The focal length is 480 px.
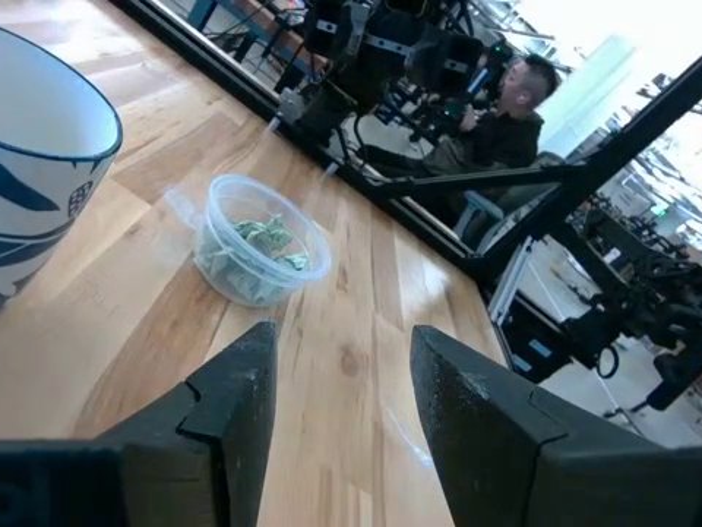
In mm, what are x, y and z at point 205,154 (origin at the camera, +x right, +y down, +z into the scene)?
(-147, -110, 466)

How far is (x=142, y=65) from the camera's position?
0.52m

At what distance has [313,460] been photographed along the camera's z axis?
280mm

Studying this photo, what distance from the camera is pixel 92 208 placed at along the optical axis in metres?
0.30

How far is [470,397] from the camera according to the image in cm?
8.3

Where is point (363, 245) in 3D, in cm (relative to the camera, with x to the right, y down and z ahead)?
(1.3, -2.2, 57.9)

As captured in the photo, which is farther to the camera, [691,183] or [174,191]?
[691,183]

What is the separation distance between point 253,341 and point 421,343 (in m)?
0.04

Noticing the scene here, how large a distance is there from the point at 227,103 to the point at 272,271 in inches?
16.13

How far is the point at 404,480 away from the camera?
1.059 ft

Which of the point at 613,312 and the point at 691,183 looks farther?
the point at 691,183

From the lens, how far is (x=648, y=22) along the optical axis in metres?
3.63

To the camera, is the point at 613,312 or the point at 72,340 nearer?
the point at 72,340

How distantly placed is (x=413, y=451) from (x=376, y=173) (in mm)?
552

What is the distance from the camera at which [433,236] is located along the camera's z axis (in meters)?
0.81

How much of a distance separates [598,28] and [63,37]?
418.9cm

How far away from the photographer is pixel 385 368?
0.41 meters

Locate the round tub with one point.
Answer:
[263,255]
